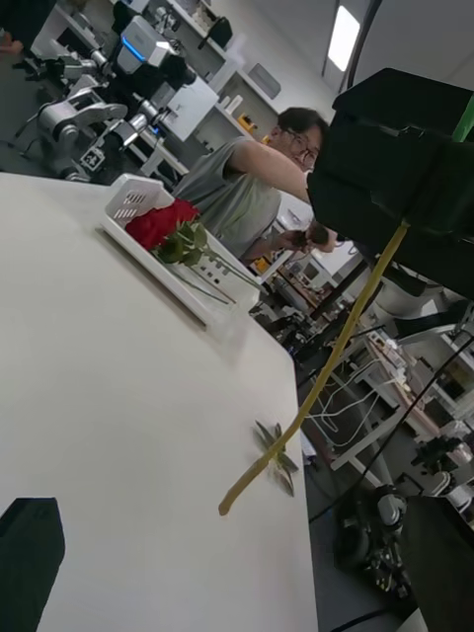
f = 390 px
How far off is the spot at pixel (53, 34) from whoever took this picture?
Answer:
211.2 in
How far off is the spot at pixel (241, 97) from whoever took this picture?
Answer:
213.0 in
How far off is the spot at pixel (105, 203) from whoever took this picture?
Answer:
29.6 in
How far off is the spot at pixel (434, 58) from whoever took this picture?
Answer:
137.4 in
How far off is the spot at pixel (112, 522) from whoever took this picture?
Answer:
12.9 in
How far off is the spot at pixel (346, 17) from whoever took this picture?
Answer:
159.5 in
